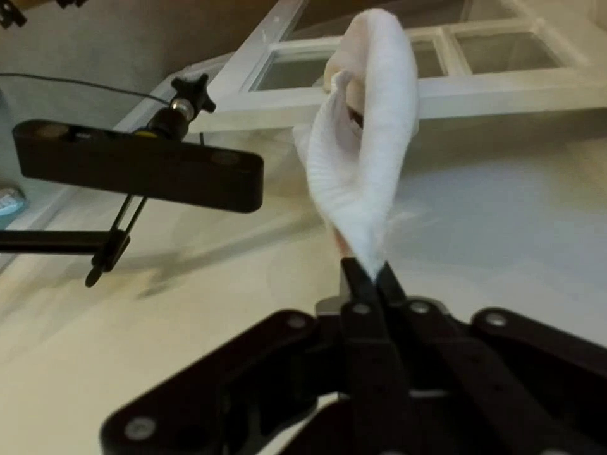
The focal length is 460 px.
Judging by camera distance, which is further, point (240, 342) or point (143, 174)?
point (143, 174)

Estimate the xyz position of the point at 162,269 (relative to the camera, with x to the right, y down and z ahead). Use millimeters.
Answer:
(-176, 53, 572)

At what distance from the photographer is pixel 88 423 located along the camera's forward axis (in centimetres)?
40.8

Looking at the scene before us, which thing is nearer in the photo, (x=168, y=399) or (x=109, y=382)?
(x=168, y=399)

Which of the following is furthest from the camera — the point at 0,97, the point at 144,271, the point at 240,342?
the point at 0,97

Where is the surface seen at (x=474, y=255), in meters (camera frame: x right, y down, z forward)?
(0.156, 0.026, 0.432)

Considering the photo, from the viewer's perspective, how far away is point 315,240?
52.4cm

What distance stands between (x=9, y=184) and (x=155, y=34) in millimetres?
971

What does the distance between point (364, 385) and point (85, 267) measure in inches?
25.09

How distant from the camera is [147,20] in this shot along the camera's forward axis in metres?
1.456

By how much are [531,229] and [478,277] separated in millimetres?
76

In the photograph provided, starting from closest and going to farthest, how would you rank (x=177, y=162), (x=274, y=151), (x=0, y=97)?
(x=177, y=162) < (x=274, y=151) < (x=0, y=97)

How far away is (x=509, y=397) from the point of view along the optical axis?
88 mm

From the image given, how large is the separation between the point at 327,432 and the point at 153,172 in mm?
252

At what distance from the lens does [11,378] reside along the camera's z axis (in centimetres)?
49.5

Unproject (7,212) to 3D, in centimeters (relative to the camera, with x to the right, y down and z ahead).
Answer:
(-123.7, -6.2, 189.2)

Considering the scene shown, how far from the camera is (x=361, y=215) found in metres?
0.161

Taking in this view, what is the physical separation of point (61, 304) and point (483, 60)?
2.201ft

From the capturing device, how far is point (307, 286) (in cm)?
46.8

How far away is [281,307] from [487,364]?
365 millimetres

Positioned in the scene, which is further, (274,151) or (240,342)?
(274,151)

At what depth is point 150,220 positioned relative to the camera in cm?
68.6

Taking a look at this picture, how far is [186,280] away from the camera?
54.0 centimetres
